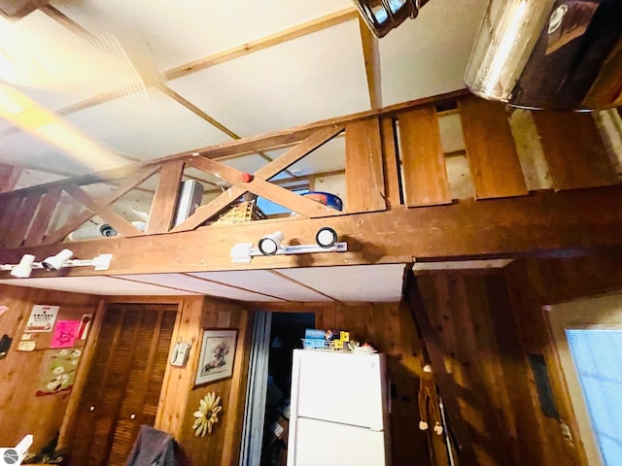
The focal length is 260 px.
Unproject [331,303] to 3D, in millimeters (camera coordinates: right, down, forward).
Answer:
(202, 680, 2553)

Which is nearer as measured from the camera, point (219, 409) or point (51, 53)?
point (51, 53)

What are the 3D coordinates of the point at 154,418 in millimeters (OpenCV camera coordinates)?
(-1373, 1628, 2312)

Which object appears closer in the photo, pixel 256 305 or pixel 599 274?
pixel 599 274

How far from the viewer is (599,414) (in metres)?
1.33

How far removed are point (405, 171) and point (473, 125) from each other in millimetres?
312

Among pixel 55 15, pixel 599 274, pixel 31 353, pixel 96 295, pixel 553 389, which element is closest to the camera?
pixel 55 15

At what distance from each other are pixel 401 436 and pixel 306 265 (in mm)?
1971

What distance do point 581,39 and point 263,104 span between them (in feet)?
4.23

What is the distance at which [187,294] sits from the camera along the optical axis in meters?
2.37

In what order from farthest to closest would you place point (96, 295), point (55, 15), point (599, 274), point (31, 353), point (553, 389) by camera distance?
point (96, 295)
point (31, 353)
point (553, 389)
point (599, 274)
point (55, 15)

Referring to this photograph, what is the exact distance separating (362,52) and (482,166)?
701 mm

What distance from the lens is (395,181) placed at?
109 cm

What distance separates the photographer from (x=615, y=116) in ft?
3.13

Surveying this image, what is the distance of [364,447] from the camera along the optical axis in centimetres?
157

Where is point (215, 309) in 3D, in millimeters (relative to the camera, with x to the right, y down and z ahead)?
(-910, 725, 2512)

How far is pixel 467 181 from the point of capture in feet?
6.76

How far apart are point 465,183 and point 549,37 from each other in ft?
5.64

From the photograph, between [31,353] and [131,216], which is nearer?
[31,353]

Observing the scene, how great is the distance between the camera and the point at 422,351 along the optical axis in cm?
217

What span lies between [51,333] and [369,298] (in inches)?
110

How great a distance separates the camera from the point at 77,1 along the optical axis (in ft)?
3.13

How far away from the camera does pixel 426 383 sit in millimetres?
2004
